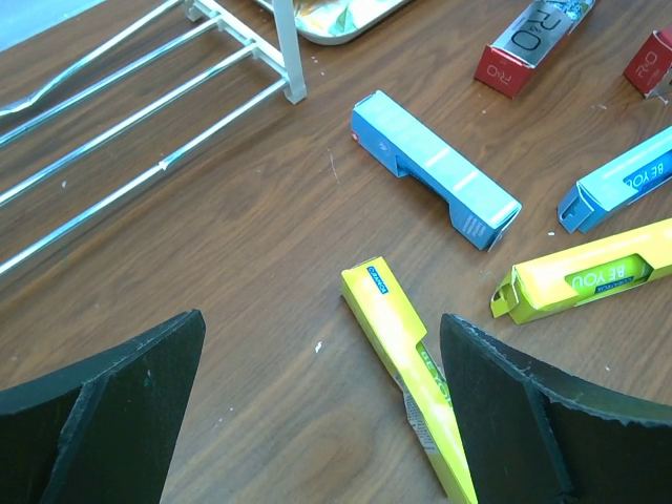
Q1. Depth of the surface at <591, 27> from the viewer? Roughly is fine.
A1. 45 cm

Q2. Quick one: the yellow carton at <404, 368> or the surface at <531, 175>, which is farther out from the camera?
A2. the surface at <531, 175>

Q3. Let me know how far beyond the surface at <212, 441> the surface at <34, 264> sits along the viewing direction. Roughly is fine.
A3. 6 cm

Q4. What's the depth to the surface at <14, 335>? Roughly is fine.
A4. 30 cm

